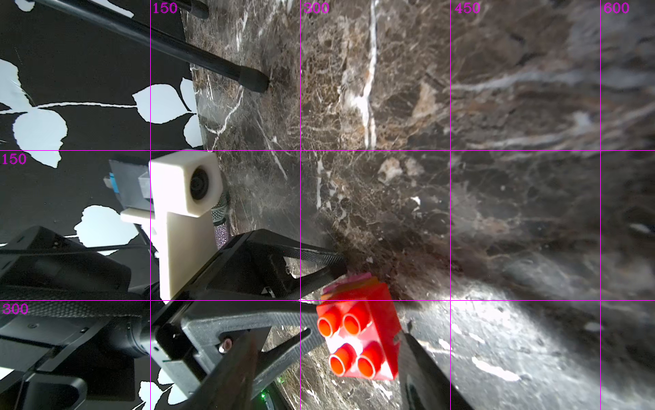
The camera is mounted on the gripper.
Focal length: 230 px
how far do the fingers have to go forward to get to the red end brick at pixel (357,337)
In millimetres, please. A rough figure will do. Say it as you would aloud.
Nine millimetres

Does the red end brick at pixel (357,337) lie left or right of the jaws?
Right

